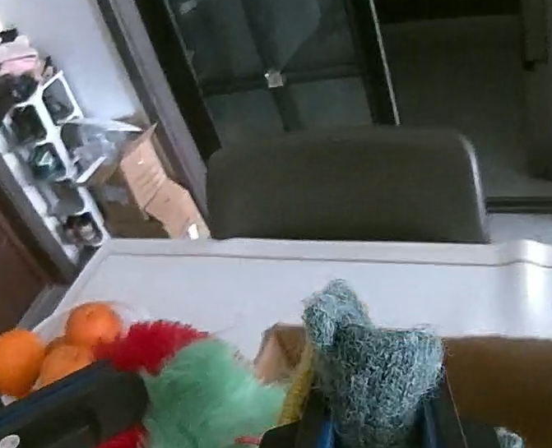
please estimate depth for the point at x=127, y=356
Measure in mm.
157 mm.

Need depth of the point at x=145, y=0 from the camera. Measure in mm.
It's about 1544 mm away.

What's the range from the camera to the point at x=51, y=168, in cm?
179.9 cm or so.

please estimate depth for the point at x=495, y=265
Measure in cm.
The camera is 51.2 cm from the point at x=495, y=265.

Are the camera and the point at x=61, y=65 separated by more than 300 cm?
no

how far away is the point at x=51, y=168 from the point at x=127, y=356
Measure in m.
~1.851 m

